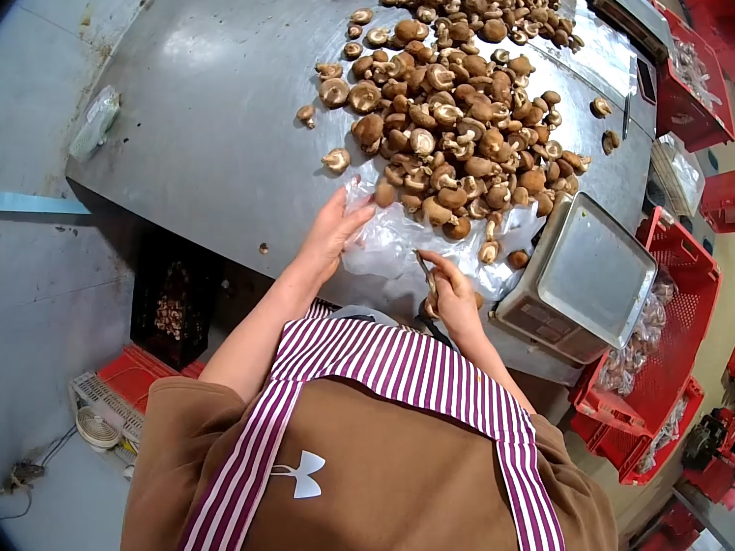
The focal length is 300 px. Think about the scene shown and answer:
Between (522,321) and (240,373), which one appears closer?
(240,373)

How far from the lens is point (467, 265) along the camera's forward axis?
577 millimetres

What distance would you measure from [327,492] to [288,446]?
4.7cm

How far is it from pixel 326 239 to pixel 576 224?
47.3 centimetres

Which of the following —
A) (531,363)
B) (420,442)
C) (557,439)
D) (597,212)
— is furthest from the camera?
(531,363)

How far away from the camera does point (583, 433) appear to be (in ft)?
4.019

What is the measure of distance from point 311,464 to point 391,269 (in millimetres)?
387

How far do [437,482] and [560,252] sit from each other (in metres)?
0.489

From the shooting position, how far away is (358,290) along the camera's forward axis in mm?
657

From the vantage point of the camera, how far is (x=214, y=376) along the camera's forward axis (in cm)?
34.7

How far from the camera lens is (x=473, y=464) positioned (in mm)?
199

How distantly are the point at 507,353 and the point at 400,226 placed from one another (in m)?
0.401

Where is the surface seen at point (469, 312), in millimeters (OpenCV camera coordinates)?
(145, 53, 409)

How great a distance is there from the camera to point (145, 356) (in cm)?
121.5

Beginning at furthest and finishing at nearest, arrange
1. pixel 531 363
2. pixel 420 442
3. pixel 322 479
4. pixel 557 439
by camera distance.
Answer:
1. pixel 531 363
2. pixel 557 439
3. pixel 420 442
4. pixel 322 479

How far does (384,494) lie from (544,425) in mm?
298

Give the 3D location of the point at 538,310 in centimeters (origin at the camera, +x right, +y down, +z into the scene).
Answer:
(35.1, 7.2, 55.1)

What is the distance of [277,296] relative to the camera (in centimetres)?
38.6

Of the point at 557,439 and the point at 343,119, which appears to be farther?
the point at 343,119

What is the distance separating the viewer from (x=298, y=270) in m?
0.395

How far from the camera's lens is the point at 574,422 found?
133.9 centimetres

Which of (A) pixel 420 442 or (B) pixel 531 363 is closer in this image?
(A) pixel 420 442

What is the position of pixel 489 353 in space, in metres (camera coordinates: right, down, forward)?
(0.173, 0.112, 0.395)
